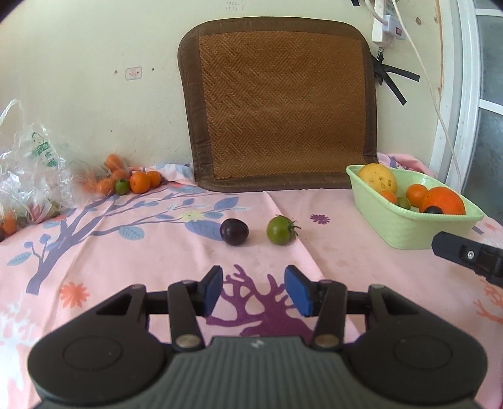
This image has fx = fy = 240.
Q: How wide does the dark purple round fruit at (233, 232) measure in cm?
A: ~2.8 cm
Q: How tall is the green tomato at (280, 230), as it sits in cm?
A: ~2.6 cm
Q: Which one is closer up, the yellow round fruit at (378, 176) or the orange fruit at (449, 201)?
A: the orange fruit
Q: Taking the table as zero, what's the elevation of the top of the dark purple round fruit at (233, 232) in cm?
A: ~2.3 cm
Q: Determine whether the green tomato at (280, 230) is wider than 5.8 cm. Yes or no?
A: no
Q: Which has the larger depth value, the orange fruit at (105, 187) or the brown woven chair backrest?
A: the brown woven chair backrest
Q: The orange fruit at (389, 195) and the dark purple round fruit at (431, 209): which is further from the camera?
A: the orange fruit
